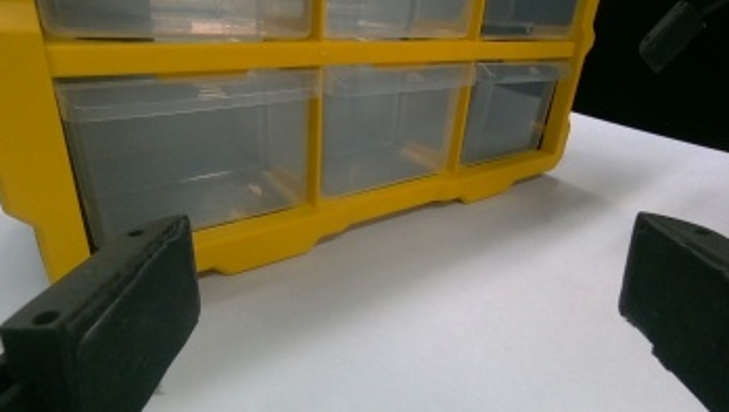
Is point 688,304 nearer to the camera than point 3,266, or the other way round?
point 688,304
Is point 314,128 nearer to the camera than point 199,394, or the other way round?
point 199,394
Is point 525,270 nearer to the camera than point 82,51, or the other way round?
point 82,51
